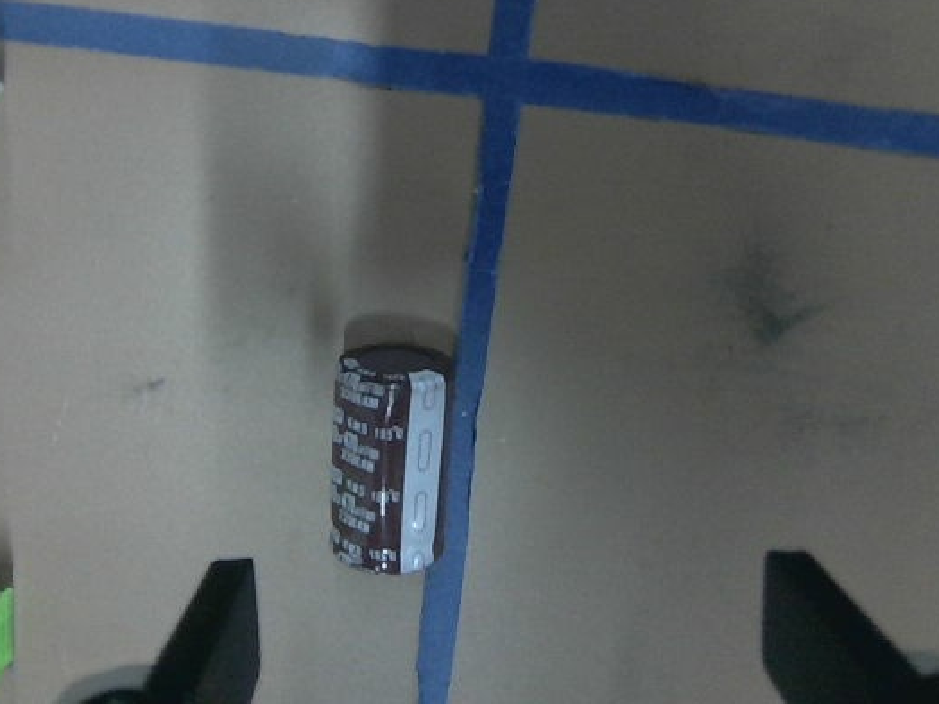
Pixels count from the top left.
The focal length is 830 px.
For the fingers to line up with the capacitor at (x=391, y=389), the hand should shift 2.4 cm to the left.
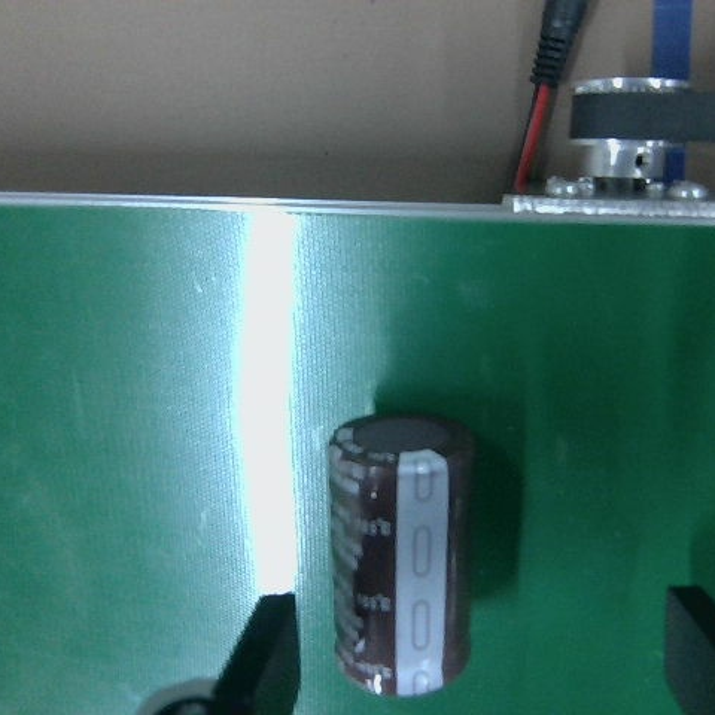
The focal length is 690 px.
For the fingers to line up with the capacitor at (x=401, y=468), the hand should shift 1.7 cm to the left.
